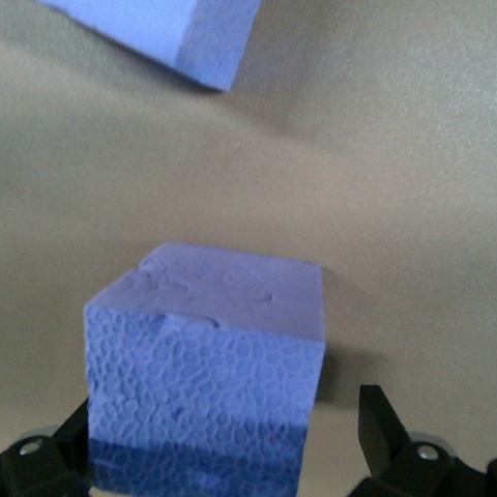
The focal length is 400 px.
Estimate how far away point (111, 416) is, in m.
0.101
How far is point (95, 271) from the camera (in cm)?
15.7
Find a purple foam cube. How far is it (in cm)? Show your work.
Pixel: (207, 344)
Opposite edges: (87, 370), (320, 370)
Size in pixels = 320 - 87 = 233 px
Physical size ~ 5.6 cm
Depth = focal length * physical size / size in pixels = 400 * 5.6 / 233 = 9.6 cm
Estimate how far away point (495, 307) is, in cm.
14.5
